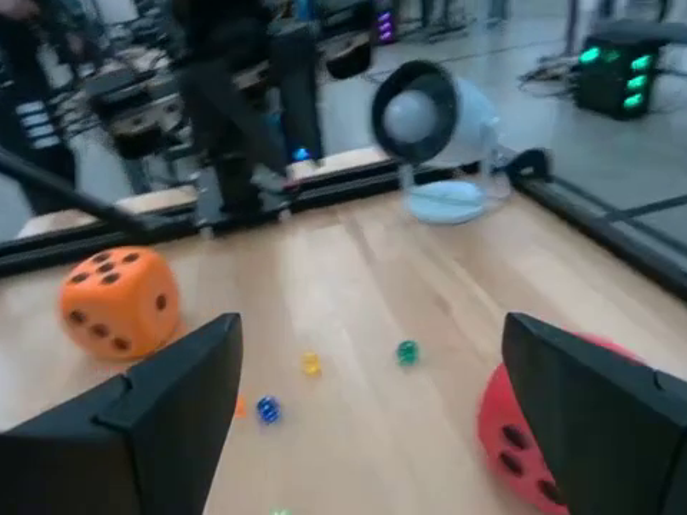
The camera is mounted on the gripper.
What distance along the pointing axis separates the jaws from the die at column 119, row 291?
approx. 10.4 in
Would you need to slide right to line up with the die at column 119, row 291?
no
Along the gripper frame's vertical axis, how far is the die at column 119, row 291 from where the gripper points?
down: 4.4 in
